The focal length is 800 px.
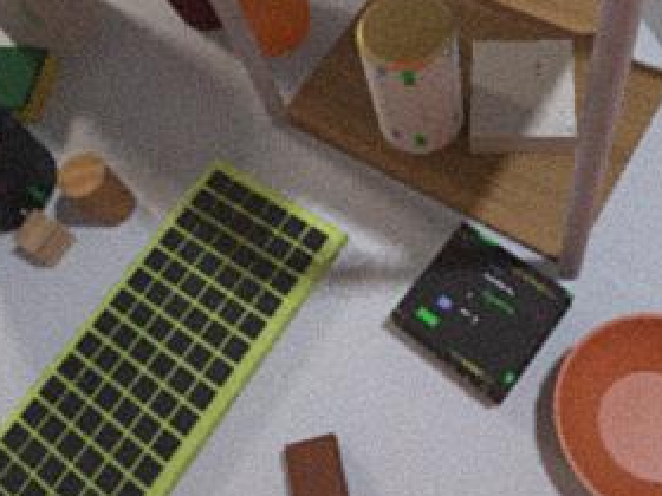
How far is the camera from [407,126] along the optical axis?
0.570 meters

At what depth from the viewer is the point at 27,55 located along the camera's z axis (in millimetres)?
696

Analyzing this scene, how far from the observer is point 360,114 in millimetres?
635

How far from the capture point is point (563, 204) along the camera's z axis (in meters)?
0.575

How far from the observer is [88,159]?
1.983 ft
